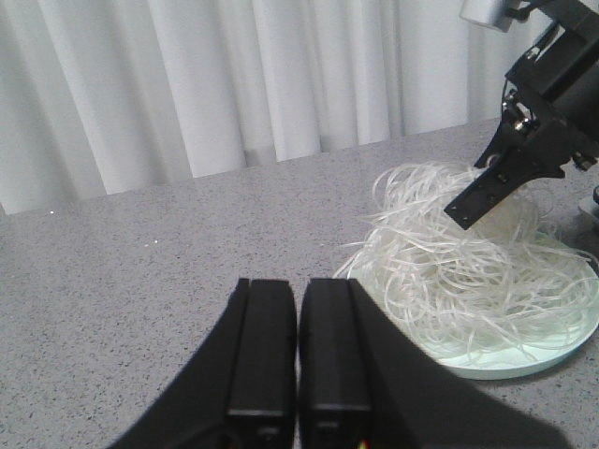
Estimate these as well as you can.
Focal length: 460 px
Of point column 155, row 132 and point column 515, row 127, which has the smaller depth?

point column 515, row 127

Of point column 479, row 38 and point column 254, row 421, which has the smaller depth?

point column 254, row 421

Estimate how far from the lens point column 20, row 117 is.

approx. 65.8 cm

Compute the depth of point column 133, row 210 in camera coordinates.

approx. 62.9 cm

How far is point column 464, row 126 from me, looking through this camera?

approx. 70.8 cm

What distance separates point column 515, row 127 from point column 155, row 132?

approx. 57.2 cm

